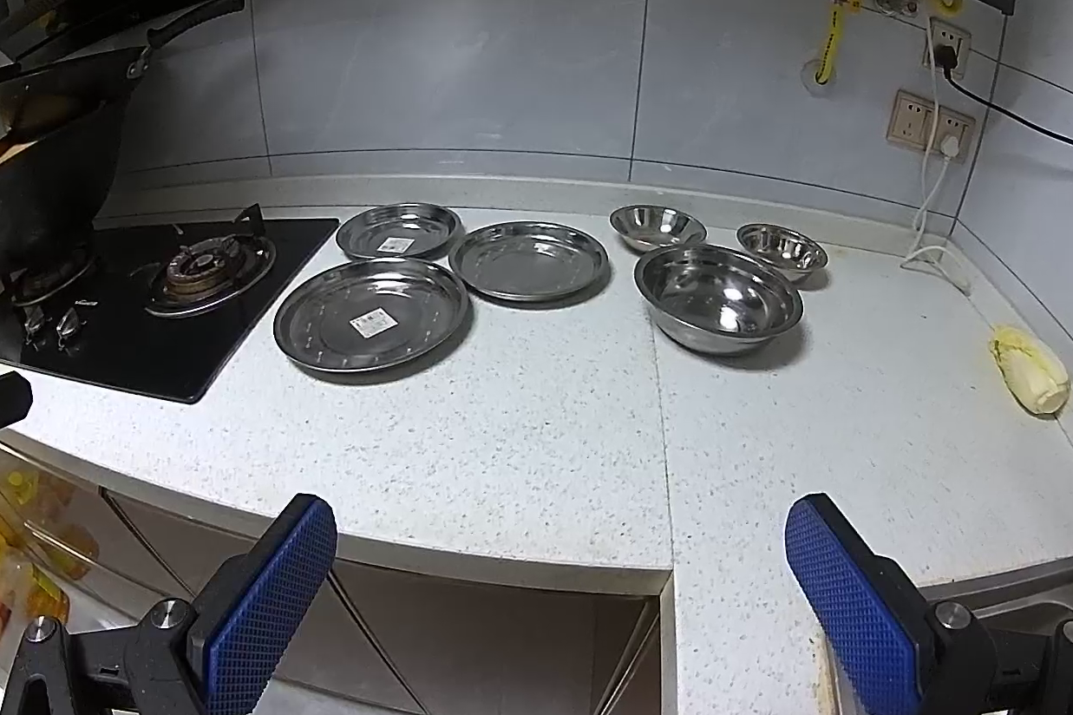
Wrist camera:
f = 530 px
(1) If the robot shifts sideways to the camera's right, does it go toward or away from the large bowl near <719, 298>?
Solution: Toward
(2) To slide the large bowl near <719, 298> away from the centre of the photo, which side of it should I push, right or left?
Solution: Left
